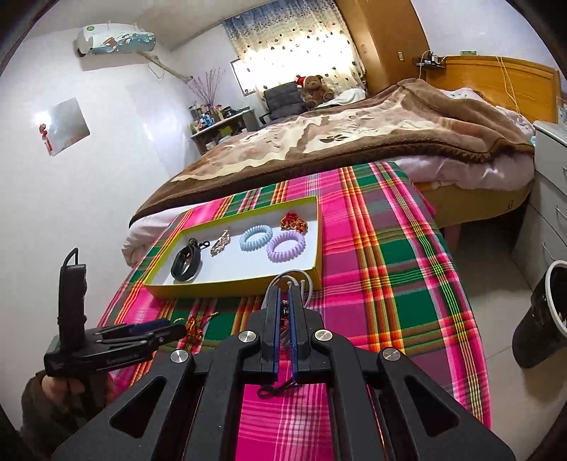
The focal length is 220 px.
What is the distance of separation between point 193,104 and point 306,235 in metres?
2.914

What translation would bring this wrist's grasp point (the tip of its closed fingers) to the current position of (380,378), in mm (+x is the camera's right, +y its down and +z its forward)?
(32, 11, -73)

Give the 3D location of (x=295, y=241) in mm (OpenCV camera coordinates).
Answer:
(18, 5, 302)

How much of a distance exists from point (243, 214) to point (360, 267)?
0.213m

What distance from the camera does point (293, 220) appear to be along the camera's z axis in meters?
0.329

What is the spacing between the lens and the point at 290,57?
1.914m

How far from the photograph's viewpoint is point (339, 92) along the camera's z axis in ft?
6.722

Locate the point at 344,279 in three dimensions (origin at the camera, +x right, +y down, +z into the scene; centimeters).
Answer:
(6.7, 4.4, 22.3)

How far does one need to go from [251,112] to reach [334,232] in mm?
2535

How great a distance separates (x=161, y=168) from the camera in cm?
178.9

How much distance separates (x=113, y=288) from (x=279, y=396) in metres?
1.574

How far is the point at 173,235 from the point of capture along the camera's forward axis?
482 millimetres

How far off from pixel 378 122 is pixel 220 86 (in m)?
2.249

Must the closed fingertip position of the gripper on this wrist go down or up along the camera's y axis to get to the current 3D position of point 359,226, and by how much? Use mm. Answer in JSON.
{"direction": "up", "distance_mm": 53}

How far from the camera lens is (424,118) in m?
0.803

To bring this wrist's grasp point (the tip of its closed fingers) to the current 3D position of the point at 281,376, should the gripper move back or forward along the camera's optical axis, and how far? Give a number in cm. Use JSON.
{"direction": "forward", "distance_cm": 3.3}

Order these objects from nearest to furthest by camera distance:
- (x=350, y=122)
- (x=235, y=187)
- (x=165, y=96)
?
(x=235, y=187) → (x=350, y=122) → (x=165, y=96)

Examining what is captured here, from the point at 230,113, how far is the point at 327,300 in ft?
8.883

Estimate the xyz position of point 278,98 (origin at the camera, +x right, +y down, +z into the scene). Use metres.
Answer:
(-0.047, -1.627, 2.170)

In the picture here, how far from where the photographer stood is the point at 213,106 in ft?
7.759

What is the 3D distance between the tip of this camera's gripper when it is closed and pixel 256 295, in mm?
129

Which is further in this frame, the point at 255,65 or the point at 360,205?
the point at 255,65

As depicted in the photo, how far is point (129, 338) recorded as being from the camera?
0.530 ft

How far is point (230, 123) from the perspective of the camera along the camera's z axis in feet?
7.711

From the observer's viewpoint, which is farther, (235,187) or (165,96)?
(165,96)

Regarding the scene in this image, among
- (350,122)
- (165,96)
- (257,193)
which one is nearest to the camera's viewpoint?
(257,193)

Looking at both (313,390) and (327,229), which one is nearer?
(313,390)
